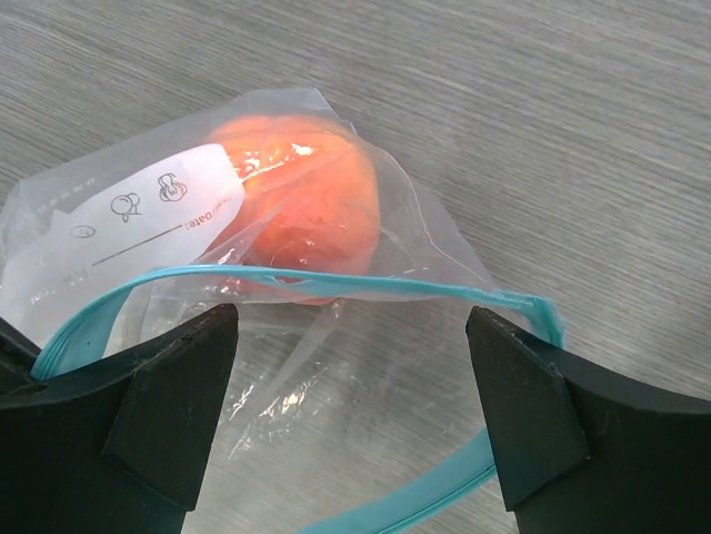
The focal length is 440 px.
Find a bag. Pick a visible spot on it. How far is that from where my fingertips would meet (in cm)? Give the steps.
Where the fingertips would meet: pixel (349, 319), depth ≈ 14.9 cm
Bag: pixel (252, 203), depth ≈ 13.8 cm
Forward = object depth - fingertip depth = 13.8 - 14.9 = -1.1 cm
Right of the fingertips ≈ -3.0 cm
Down from the fingertips ≈ -3.8 cm
Straight-line distance = sqrt(forward^2 + right^2 + down^2) = sqrt((-1.1)^2 + (-3.0)^2 + (-3.8)^2) = 5.0 cm
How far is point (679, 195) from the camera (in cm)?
19.3
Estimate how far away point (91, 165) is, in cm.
23.0
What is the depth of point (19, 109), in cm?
24.1
